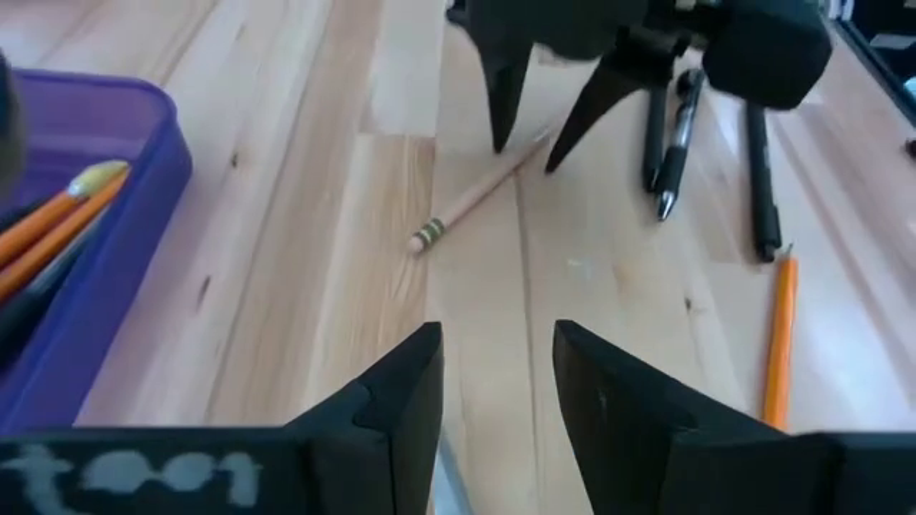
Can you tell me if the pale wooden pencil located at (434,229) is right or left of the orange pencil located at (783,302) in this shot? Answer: left
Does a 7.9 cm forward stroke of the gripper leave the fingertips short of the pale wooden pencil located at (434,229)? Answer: yes
